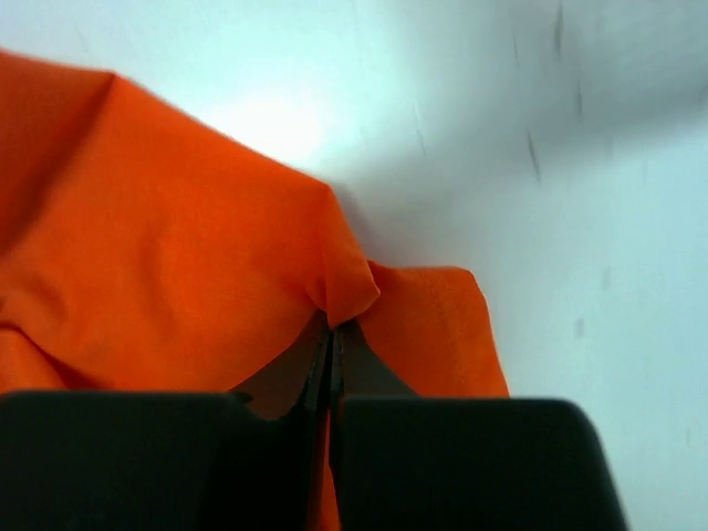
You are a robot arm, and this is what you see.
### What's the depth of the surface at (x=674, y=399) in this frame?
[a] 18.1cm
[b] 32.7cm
a

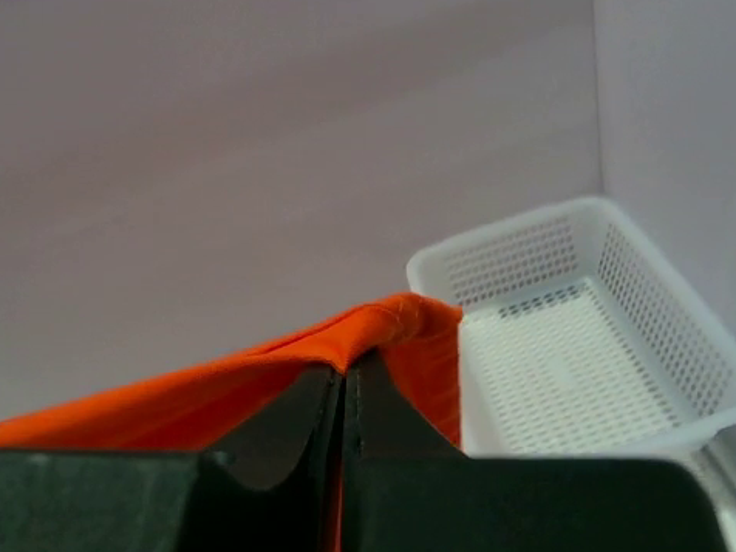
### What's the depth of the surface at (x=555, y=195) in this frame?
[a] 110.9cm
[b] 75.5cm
b

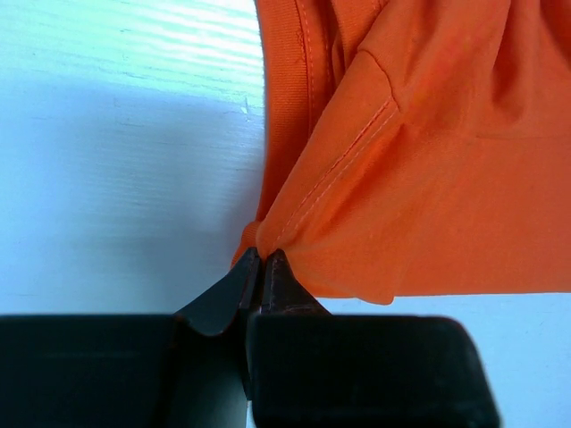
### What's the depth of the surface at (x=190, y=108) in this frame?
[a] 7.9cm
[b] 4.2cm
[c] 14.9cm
c

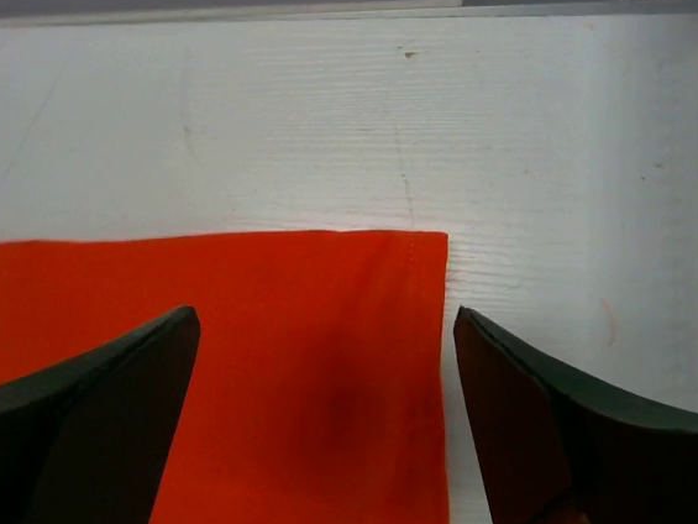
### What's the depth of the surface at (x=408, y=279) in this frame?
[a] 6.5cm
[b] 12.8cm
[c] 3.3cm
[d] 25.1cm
d

